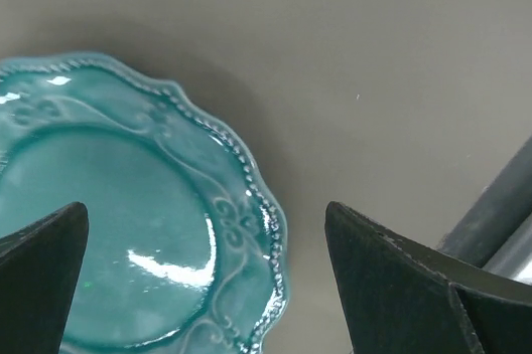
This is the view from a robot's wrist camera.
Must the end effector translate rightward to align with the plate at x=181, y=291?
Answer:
Nope
